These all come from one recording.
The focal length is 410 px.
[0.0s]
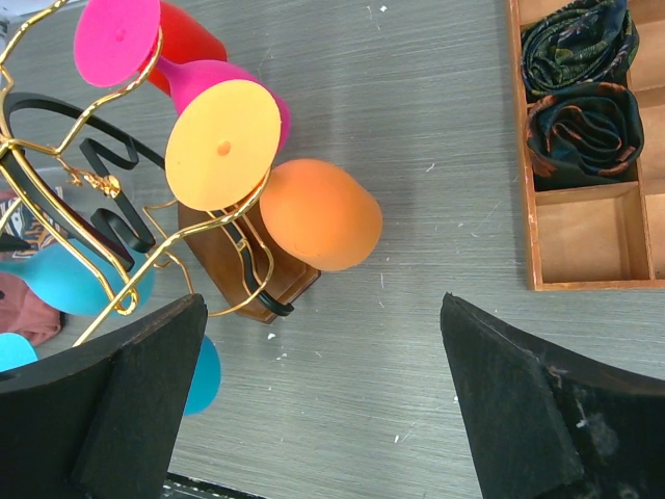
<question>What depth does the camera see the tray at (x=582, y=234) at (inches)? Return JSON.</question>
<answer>{"value_in": 15.5}</answer>
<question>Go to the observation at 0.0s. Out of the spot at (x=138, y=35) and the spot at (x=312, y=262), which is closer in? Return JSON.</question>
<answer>{"value": "spot at (x=138, y=35)"}</answer>
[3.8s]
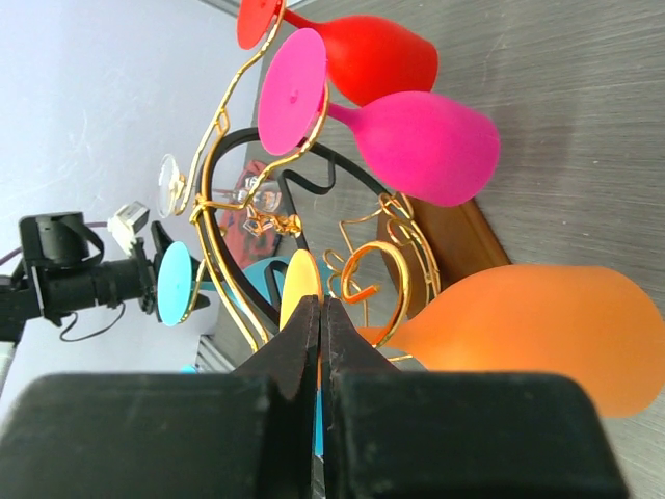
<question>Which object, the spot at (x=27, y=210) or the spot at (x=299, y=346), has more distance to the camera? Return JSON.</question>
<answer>{"value": "spot at (x=27, y=210)"}</answer>
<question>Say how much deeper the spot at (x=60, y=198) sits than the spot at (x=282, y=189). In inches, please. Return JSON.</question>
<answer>{"value_in": 14.6}</answer>
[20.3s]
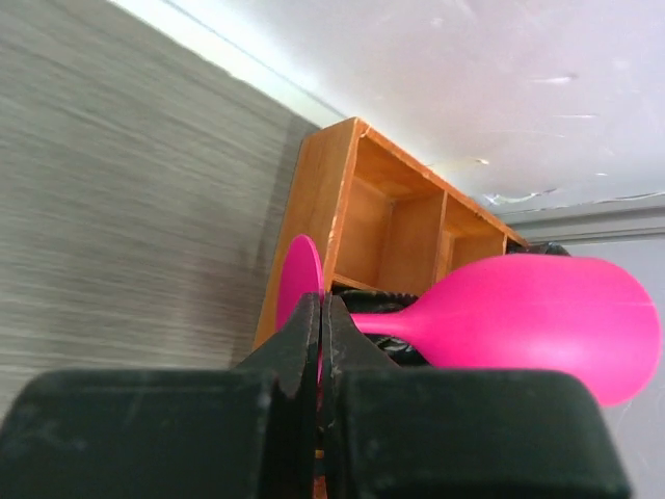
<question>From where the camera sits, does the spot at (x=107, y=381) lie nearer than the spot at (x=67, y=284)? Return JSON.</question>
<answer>{"value": true}</answer>
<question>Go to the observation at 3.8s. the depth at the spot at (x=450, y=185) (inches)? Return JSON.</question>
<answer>{"value_in": 12.1}</answer>
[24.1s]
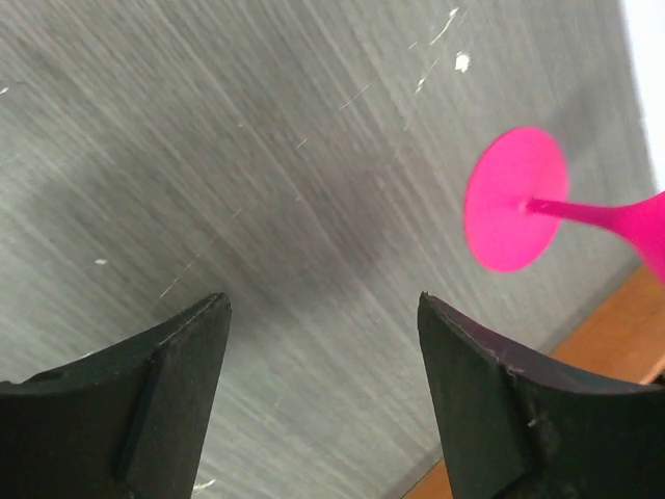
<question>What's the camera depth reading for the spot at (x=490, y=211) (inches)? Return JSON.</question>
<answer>{"value_in": 8.0}</answer>
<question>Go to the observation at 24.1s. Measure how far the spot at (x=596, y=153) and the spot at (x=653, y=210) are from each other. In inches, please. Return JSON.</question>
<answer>{"value_in": 3.7}</answer>
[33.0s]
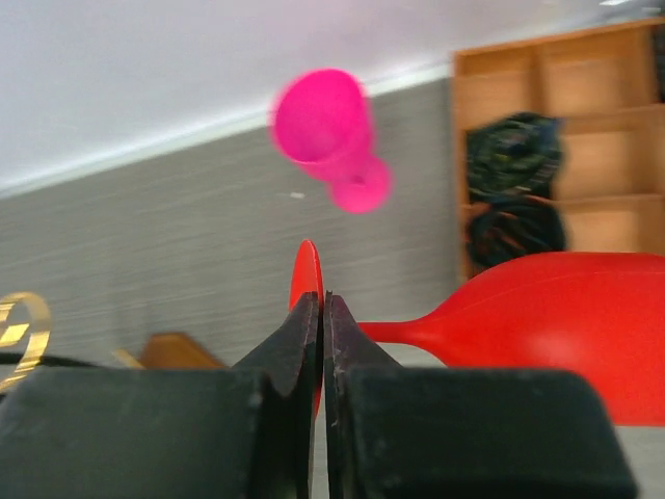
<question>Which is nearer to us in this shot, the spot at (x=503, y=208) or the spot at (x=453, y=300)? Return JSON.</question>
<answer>{"value": "spot at (x=453, y=300)"}</answer>
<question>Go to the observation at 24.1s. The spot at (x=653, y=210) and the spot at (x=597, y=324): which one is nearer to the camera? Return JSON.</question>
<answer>{"value": "spot at (x=653, y=210)"}</answer>
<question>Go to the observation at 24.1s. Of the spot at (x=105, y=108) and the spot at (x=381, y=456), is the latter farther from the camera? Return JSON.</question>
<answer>{"value": true}</answer>
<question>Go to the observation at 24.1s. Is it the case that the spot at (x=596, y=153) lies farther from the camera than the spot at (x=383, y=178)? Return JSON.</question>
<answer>{"value": true}</answer>
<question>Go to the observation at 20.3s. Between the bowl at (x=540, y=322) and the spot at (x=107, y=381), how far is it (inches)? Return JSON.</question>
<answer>{"value_in": 7.1}</answer>
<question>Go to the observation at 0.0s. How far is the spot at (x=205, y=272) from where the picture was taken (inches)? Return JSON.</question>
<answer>{"value_in": 21.3}</answer>
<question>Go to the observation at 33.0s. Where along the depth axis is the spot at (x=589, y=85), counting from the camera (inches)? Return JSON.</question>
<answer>{"value_in": 16.6}</answer>
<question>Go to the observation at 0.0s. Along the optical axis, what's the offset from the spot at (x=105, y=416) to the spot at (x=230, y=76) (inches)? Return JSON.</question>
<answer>{"value_in": 9.9}</answer>
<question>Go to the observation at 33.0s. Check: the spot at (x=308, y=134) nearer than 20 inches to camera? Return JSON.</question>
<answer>{"value": true}</answer>
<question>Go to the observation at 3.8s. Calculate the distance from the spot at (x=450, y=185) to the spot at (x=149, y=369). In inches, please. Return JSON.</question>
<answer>{"value_in": 33.3}</answer>
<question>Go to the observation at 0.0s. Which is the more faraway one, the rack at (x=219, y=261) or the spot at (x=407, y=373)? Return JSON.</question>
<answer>{"value": "rack at (x=219, y=261)"}</answer>
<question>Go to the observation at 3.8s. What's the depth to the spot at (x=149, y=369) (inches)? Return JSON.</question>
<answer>{"value_in": 36.2}</answer>
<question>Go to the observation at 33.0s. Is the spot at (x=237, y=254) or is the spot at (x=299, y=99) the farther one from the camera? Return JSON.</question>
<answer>{"value": "spot at (x=237, y=254)"}</answer>
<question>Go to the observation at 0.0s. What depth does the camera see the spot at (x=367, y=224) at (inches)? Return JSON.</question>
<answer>{"value_in": 12.7}</answer>
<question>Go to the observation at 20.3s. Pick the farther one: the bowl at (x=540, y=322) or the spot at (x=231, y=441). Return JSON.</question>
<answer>{"value": "bowl at (x=540, y=322)"}</answer>
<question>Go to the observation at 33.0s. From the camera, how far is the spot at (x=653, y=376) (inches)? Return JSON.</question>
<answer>{"value_in": 5.9}</answer>
